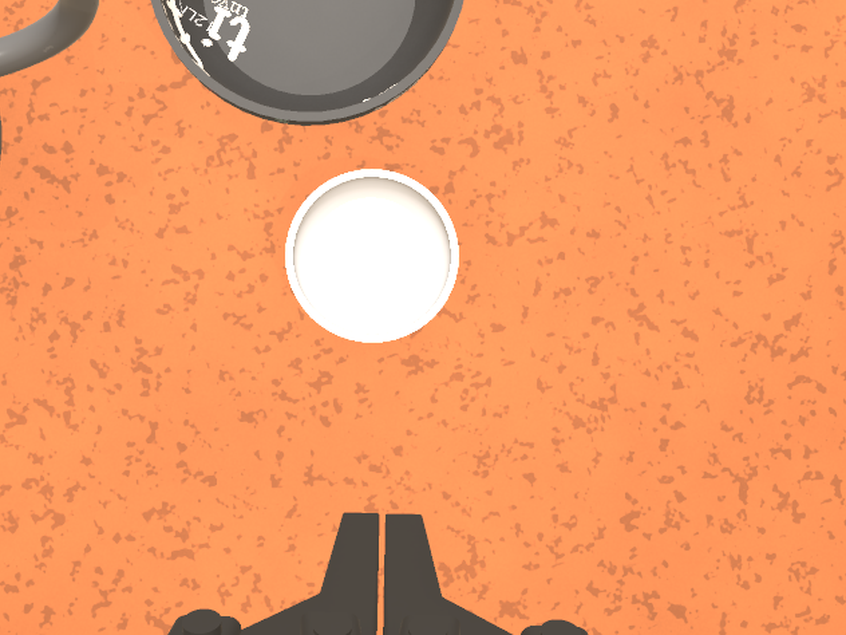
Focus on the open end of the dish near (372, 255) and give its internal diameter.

4.6 centimetres.

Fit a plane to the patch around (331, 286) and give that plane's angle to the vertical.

90 deg.

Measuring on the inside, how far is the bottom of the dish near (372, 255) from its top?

0.7 centimetres.

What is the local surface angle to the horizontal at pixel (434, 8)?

52 deg.

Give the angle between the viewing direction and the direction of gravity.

6 deg.

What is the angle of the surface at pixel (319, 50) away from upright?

90 deg.

